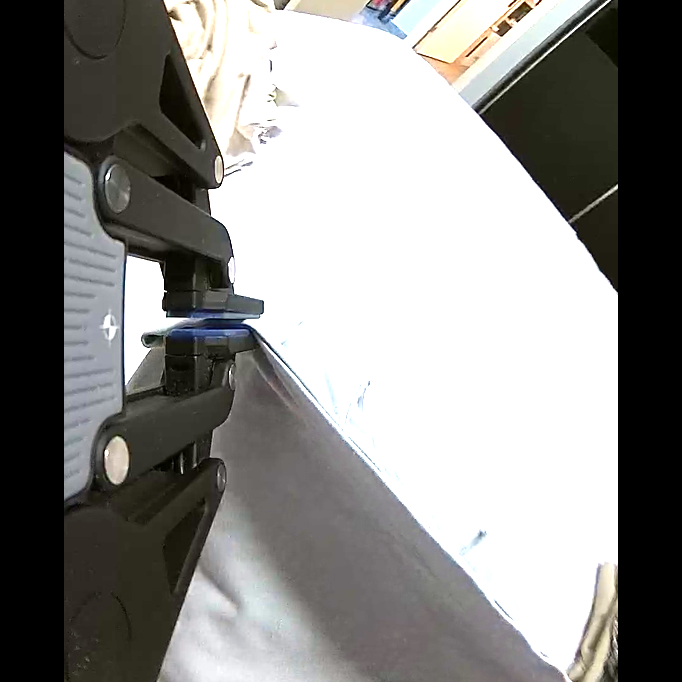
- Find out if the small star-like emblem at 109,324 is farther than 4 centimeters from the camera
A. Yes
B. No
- A.
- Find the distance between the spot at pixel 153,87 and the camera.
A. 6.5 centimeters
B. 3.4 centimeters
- A.
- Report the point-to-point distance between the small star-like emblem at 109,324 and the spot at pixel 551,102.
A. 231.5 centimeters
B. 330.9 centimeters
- A.
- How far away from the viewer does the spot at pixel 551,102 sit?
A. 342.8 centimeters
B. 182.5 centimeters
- B.
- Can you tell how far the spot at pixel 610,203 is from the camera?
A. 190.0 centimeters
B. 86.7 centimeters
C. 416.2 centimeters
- A.
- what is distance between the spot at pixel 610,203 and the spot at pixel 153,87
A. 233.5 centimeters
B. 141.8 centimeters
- A.
